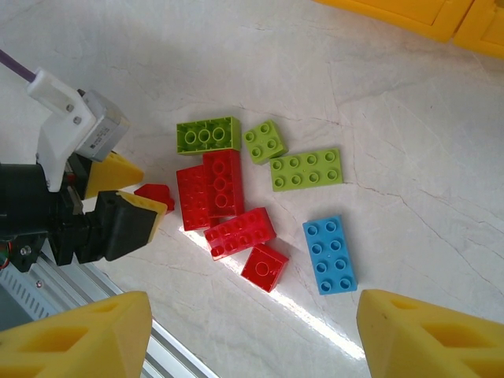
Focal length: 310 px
Q1. With scissors working up from the picture's bottom, which of the blue brick located at (324, 235) or the lime green brick located at (264, 143) do they reach first?
A1. the blue brick

Q2. If a tag for the gripper must sit beside it facing the blue brick located at (324, 235), should it go on the gripper's left or right side?
A2. right

